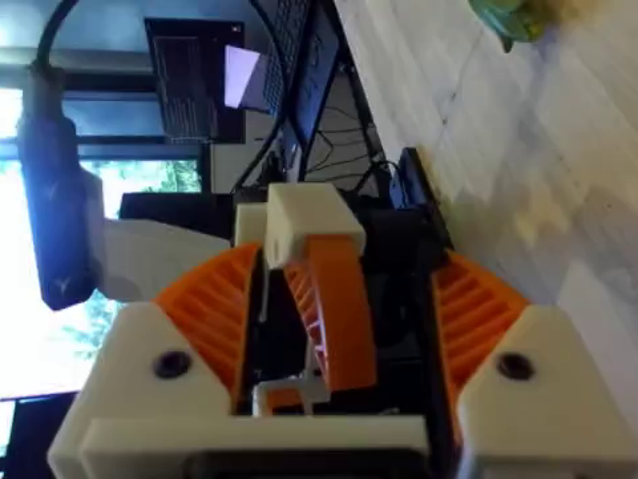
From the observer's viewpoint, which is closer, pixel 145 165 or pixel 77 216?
pixel 77 216

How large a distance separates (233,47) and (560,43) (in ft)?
5.956

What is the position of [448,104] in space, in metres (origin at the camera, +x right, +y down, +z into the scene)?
(0.116, -0.120, 0.429)

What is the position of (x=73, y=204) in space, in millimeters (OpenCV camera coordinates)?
(-147, -21, 295)

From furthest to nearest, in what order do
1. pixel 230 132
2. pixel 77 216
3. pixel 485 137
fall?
pixel 230 132 → pixel 485 137 → pixel 77 216

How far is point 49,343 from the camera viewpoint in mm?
3230

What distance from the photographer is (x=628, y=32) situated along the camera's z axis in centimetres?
23.7

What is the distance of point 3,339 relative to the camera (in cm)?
315.1

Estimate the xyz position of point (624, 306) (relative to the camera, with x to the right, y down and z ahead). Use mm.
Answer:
(158, 35, 248)

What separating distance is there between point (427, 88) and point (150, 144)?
358.2 cm

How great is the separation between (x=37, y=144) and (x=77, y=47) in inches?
132.48

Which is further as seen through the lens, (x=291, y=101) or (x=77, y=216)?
(x=291, y=101)

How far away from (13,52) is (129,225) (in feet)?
11.921

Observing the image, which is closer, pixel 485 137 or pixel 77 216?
pixel 77 216

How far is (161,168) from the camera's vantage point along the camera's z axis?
3.886m

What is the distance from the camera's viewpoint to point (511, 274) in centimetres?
34.6

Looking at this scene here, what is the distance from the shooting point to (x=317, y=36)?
0.984 meters

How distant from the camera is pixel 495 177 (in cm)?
36.1

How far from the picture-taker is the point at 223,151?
259.7cm

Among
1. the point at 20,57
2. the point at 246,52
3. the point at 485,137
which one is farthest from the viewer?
the point at 20,57

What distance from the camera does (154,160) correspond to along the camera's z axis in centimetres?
383.4

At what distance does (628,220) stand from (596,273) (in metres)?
0.037

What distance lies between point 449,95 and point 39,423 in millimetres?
1800
